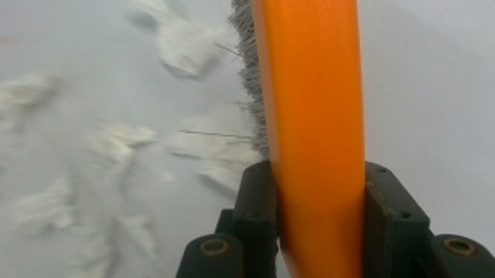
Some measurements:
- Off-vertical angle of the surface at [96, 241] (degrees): 86
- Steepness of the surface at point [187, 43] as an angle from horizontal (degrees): 6
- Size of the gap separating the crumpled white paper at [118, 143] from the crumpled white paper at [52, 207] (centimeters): 2.1
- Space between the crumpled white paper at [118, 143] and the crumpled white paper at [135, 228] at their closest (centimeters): 3.1
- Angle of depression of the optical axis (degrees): 65
